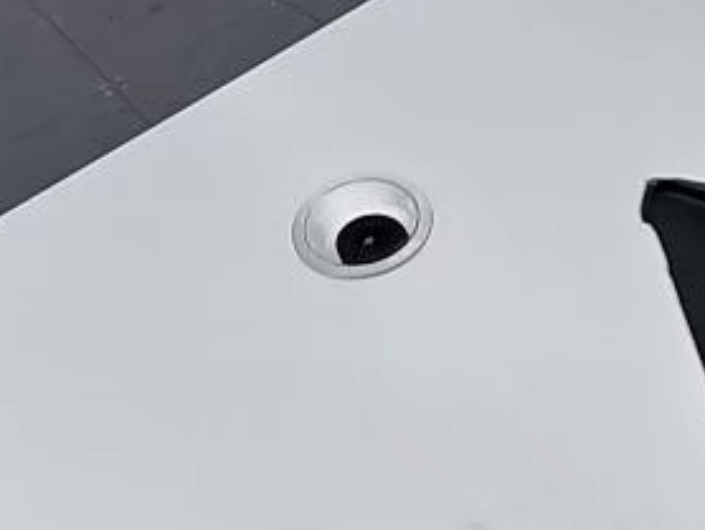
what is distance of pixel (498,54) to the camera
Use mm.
Roughly 431 mm

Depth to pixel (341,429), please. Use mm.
Roughly 284 mm

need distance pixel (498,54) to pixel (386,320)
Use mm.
Roughly 197 mm

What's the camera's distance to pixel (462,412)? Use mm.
Roughly 278 mm

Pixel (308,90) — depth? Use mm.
Roughly 449 mm

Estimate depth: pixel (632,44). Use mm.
Roughly 409 mm

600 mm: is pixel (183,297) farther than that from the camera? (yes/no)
No

